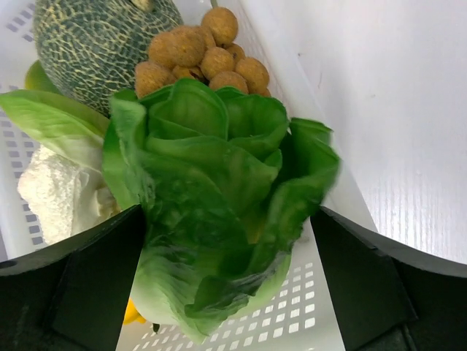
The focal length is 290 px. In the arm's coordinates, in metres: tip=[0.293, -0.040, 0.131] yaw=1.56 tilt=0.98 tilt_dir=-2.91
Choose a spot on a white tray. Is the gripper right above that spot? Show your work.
White tray: at (320, 307)
Spot straight below the gripper: (230, 215)
Gap right in the image ≈ 0.043 m
Gap up in the image ≈ -0.057 m
Image right, in the arm's axes = (cos(yaw), sin(yaw)) = (cos(1.56), sin(1.56)) = (0.011, 1.000)
Image up, in the arm's axes = (-sin(yaw), cos(yaw)) = (-1.000, 0.011)
Move = gap right * image right + gap up * image up = 0.043 * (0.011, 1.000) + (-0.057) * (-1.000, 0.011) = (0.057, 0.042) m
Goal = tip + move = (0.293, -0.040) + (0.057, 0.042) = (0.350, 0.002) m
Length of the move = sqrt(0.057^2 + 0.042^2) = 0.071 m
Lined up (within 0.02 m)? 0.071 >= 0.02, so no
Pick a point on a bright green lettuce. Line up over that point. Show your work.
Bright green lettuce: at (211, 183)
Spot straight below the gripper: (230, 215)
Gap right in the image ≈ 0.008 m (measured in the arm's xy plane; from this camera angle, the point appears left of the landing spot)
Gap up in the image ≈ 0.014 m
Image right, in the arm's axes = (cos(yaw), sin(yaw)) = (cos(1.56), sin(1.56)) = (0.011, 1.000)
Image up, in the arm's axes = (-sin(yaw), cos(yaw)) = (-1.000, 0.011)
Move = gap right * image right + gap up * image up = 0.008 * (0.011, 1.000) + 0.014 * (-1.000, 0.011) = (-0.014, 0.008) m
Goal = tip + move = (0.293, -0.040) + (-0.014, 0.008) = (0.279, -0.032) m
Length of the move = sqrt((-0.014)^2 + 0.008^2) = 0.016 m
Already lined up (within 0.02 m)? 0.016 < 0.02, so yes
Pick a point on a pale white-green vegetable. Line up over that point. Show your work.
Pale white-green vegetable: at (52, 183)
Spot straight below the gripper: (230, 215)
Gap right in the image ≈ -0.128 m
Gap up in the image ≈ 0.017 m
Image right, in the arm's axes = (cos(yaw), sin(yaw)) = (cos(1.56), sin(1.56)) = (0.011, 1.000)
Image up, in the arm's axes = (-sin(yaw), cos(yaw)) = (-1.000, 0.011)
Move = gap right * image right + gap up * image up = -0.128 * (0.011, 1.000) + 0.017 * (-1.000, 0.011) = (-0.018, -0.128) m
Goal = tip + move = (0.293, -0.040) + (-0.018, -0.128) = (0.275, -0.168) m
Length of the move = sqrt((-0.018)^2 + (-0.128)^2) = 0.129 m
Already lined up (within 0.02 m)? 0.129 >= 0.02, so no
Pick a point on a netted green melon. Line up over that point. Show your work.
Netted green melon: at (95, 36)
Spot straight below the gripper: (230, 215)
Gap right in the image ≈ -0.097 m
Gap up in the image ≈ 0.115 m
Image right, in the arm's axes = (cos(yaw), sin(yaw)) = (cos(1.56), sin(1.56)) = (0.011, 1.000)
Image up, in the arm's axes = (-sin(yaw), cos(yaw)) = (-1.000, 0.011)
Move = gap right * image right + gap up * image up = -0.097 * (0.011, 1.000) + 0.115 * (-1.000, 0.011) = (-0.116, -0.096) m
Goal = tip + move = (0.293, -0.040) + (-0.116, -0.096) = (0.177, -0.136) m
Length of the move = sqrt((-0.116)^2 + (-0.096)^2) = 0.151 m
Already lined up (within 0.02 m)? 0.151 >= 0.02, so no
